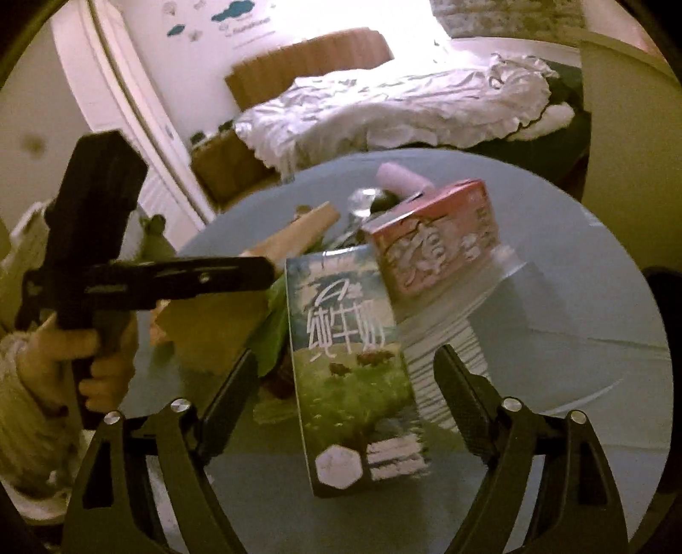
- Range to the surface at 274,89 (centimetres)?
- ~180.0 cm
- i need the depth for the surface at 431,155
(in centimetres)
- ~29.8 cm
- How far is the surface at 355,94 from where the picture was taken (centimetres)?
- ~147.9 cm
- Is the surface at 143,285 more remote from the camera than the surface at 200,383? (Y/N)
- N
